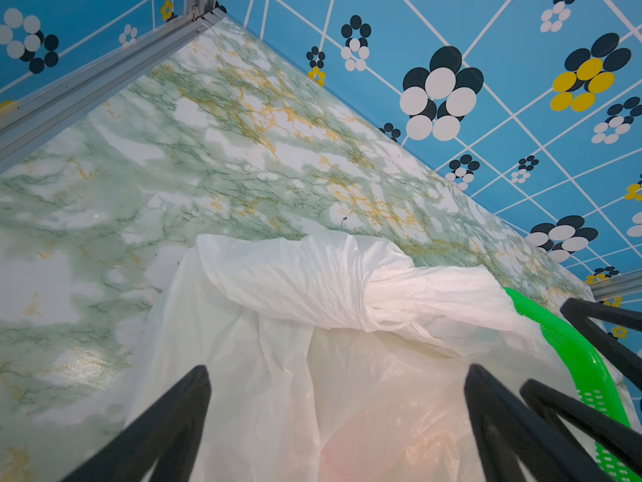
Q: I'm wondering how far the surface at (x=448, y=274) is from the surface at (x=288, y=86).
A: About 16.5 inches apart.
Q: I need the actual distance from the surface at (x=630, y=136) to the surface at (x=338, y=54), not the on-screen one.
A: It comes to 22.4 inches.
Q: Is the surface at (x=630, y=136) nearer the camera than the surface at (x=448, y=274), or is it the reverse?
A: Looks like the surface at (x=448, y=274).
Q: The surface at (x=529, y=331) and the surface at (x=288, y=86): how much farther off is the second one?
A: Approximately 10.8 inches.
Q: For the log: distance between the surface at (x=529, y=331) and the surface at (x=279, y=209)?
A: Looks like 11.2 inches.
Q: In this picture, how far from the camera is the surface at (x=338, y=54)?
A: Somewhere near 19.6 inches.
